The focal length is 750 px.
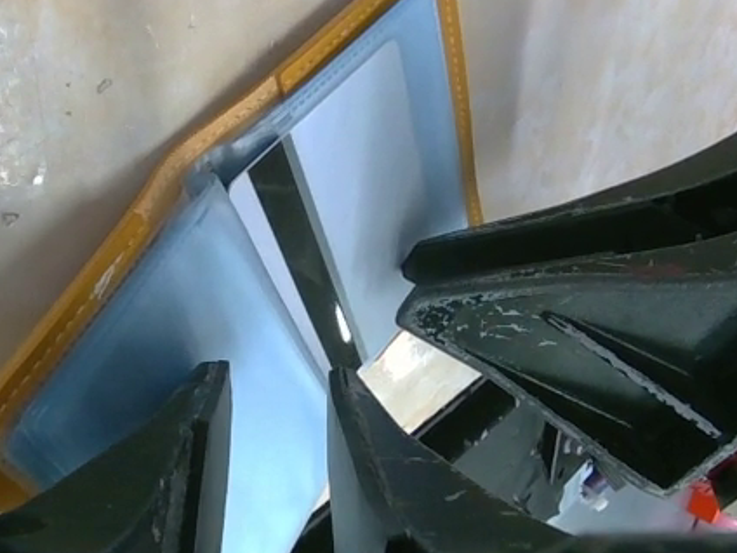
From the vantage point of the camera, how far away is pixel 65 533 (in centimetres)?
6.7

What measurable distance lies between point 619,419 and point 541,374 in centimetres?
2.4

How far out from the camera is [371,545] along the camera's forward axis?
0.081 meters

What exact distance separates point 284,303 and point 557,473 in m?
0.266

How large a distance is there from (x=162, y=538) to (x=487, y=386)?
26.4 cm

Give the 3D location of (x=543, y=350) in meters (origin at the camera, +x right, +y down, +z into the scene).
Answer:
(0.043, 0.019, 0.194)

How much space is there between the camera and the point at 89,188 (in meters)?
0.134

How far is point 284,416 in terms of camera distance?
0.178 metres

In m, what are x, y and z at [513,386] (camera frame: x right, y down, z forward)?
(0.036, 0.028, 0.197)

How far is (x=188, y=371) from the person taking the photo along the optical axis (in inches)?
5.90

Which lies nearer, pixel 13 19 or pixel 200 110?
pixel 13 19

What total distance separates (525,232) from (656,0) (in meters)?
0.145

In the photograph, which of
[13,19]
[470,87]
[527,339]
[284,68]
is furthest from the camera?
[470,87]

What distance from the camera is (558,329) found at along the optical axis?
0.622 feet

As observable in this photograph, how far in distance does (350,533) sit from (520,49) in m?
0.173

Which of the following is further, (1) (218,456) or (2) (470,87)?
(2) (470,87)

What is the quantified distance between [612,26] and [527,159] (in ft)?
0.192

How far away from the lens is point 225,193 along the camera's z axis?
5.90 inches

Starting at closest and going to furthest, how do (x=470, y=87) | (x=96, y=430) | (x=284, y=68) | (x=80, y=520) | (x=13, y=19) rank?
(x=80, y=520), (x=13, y=19), (x=96, y=430), (x=284, y=68), (x=470, y=87)

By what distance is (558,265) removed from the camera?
0.185 meters

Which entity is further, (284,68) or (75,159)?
(284,68)

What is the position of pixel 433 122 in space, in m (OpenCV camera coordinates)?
(0.016, -0.040, 0.199)

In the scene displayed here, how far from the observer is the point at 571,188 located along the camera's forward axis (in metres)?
0.300
